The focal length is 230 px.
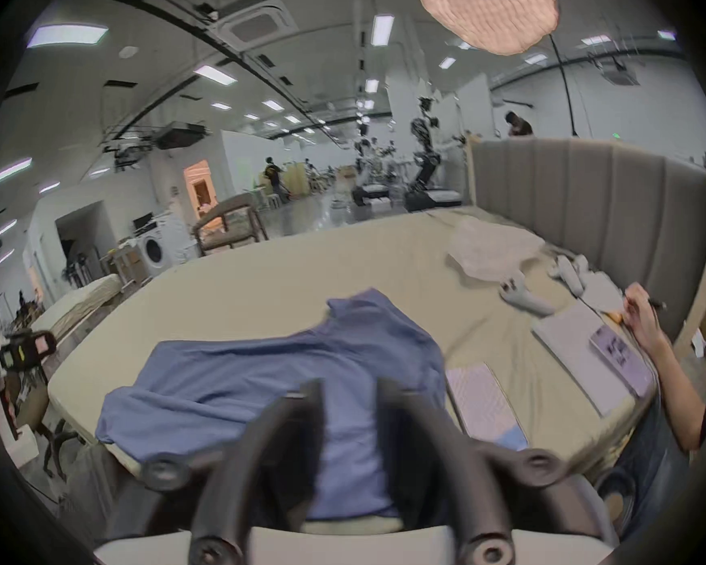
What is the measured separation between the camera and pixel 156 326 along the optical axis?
56.2 centimetres

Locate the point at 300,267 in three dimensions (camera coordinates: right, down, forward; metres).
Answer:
(-0.176, -0.052, 0.760)

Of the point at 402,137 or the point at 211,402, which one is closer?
the point at 211,402

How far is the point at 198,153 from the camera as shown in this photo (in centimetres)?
580.1

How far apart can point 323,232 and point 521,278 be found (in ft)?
3.006

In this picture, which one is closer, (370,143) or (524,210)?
(524,210)

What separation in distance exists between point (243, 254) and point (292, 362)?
0.865m

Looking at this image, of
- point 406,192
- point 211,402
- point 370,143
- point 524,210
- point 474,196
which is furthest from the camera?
point 370,143

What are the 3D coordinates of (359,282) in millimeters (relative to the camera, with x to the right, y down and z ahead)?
(17, 0, 598)

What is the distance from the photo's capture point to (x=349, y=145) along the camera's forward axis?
725.5 cm

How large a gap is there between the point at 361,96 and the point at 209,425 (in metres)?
9.126

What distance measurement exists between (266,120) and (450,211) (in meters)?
8.479

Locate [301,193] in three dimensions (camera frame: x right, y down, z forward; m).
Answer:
(-1.737, -2.997, 7.261)

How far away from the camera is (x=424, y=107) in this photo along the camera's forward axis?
2153mm

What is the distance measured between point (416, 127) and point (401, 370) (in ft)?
9.448

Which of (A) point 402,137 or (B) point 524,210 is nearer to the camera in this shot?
(B) point 524,210

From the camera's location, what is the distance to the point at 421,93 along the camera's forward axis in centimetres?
294.9

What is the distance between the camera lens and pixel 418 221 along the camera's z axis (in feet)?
3.299

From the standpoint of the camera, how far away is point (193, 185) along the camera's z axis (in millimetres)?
6312

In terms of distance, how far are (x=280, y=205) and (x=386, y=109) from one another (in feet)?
16.658

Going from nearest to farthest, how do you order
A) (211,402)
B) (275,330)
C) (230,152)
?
(211,402) → (275,330) → (230,152)

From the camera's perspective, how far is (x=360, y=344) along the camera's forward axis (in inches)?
14.66

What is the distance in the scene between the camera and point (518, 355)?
0.298 metres
